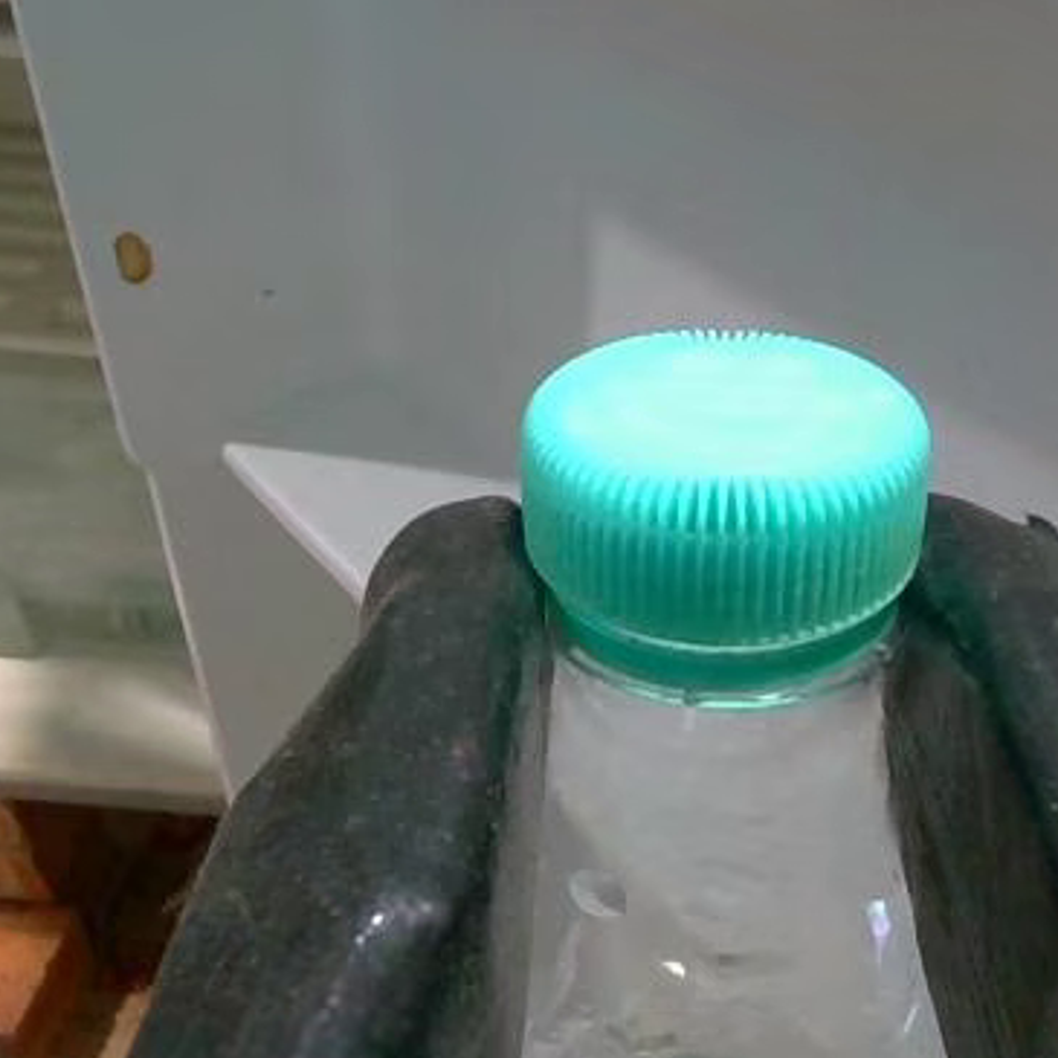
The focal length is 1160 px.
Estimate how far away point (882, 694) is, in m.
0.09
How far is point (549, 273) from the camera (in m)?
0.29
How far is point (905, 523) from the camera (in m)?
0.08
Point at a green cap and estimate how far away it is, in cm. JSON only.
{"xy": [720, 500], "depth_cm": 7.2}
